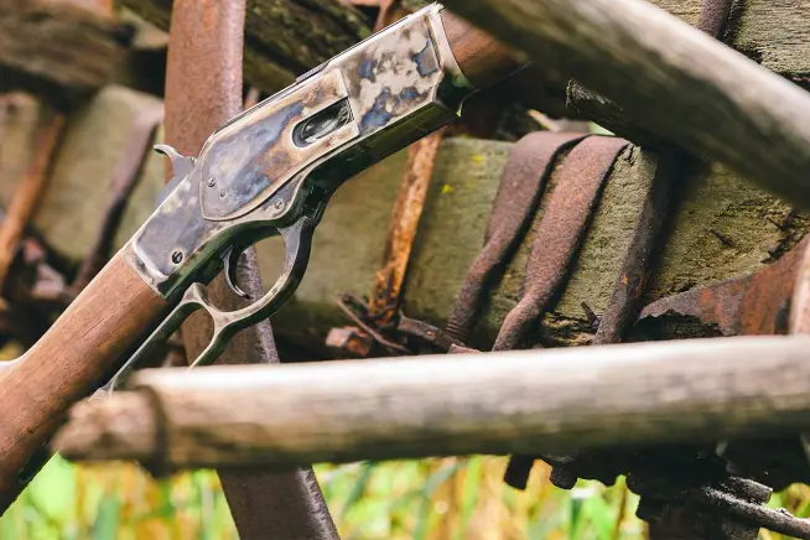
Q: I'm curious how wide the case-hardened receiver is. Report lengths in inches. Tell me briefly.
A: Probably around 2.6 inches.
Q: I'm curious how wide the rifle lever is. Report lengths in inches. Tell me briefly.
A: Probably around 1.4 inches.
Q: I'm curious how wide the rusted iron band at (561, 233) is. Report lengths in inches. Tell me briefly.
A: Probably around 1.0 inches.
